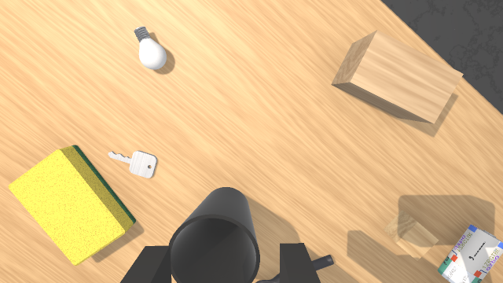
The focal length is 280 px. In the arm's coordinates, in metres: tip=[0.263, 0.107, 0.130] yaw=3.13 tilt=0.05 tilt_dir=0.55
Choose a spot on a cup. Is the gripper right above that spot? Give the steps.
Cup: at (216, 241)
Where the gripper would land: (241, 175)
Offset right in the image ≈ -0.024 m
Offset up in the image ≈ -0.060 m
Image right, in the arm's axes = (cos(yaw), sin(yaw)) = (cos(3.13), sin(3.13)) = (-1.000, 0.012)
Image up, in the arm's axes = (-sin(yaw), cos(yaw)) = (-0.012, -1.000)
Move = offset right * image right + offset up * image up = -0.024 * (-1.000, 0.012) + (-0.060) * (-0.012, -1.000) = (0.025, 0.060) m
New position = tip + move = (0.263, 0.107) + (0.025, 0.060) = (0.288, 0.167) m
Distance to move = sqrt(0.025^2 + 0.060^2) = 0.065 m
Lined up (within 0.02 m)? 0.065 >= 0.02, so no
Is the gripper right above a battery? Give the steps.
Battery: at (471, 257)
Where the gripper would land: (241, 175)
Offset right in the image ≈ 0.228 m
Offset up in the image ≈ -0.074 m
Image right, in the arm's axes = (cos(yaw), sin(yaw)) = (cos(3.13), sin(3.13)) = (-1.000, 0.012)
Image up, in the arm's axes = (-sin(yaw), cos(yaw)) = (-0.012, -1.000)
Move = offset right * image right + offset up * image up = 0.228 * (-1.000, 0.012) + (-0.074) * (-0.012, -1.000) = (-0.227, 0.077) m
New position = tip + move = (0.263, 0.107) + (-0.227, 0.077) = (0.036, 0.184) m
Distance to move = sqrt((-0.227)^2 + 0.077^2) = 0.240 m
Lined up (within 0.02 m)? 0.240 >= 0.02, so no
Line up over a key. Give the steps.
Key: at (138, 163)
Where the gripper would land: (241, 175)
Offset right in the image ≈ -0.107 m
Offset up in the image ≈ 0.015 m
Image right, in the arm's axes = (cos(yaw), sin(yaw)) = (cos(3.13), sin(3.13)) = (-1.000, 0.012)
Image up, in the arm's axes = (-sin(yaw), cos(yaw)) = (-0.012, -1.000)
Move = offset right * image right + offset up * image up = -0.107 * (-1.000, 0.012) + 0.015 * (-0.012, -1.000) = (0.107, -0.016) m
New position = tip + move = (0.263, 0.107) + (0.107, -0.016) = (0.370, 0.091) m
Distance to move = sqrt(0.107^2 + (-0.016)^2) = 0.108 m
Lined up before the move (within 0.02 m)? 0.108 >= 0.02, so no
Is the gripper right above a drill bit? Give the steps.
Drill bit: at (317, 262)
Where the gripper would land: (241, 175)
Offset right in the image ≈ 0.080 m
Offset up in the image ≈ -0.094 m
Image right, in the arm's axes = (cos(yaw), sin(yaw)) = (cos(3.13), sin(3.13)) = (-1.000, 0.012)
Image up, in the arm's axes = (-sin(yaw), cos(yaw)) = (-0.012, -1.000)
Move = offset right * image right + offset up * image up = 0.080 * (-1.000, 0.012) + (-0.094) * (-0.012, -1.000) = (-0.079, 0.095) m
New position = tip + move = (0.263, 0.107) + (-0.079, 0.095) = (0.184, 0.202) m
Distance to move = sqrt((-0.079)^2 + 0.095^2) = 0.124 m
Lined up (within 0.02 m)? 0.124 >= 0.02, so no
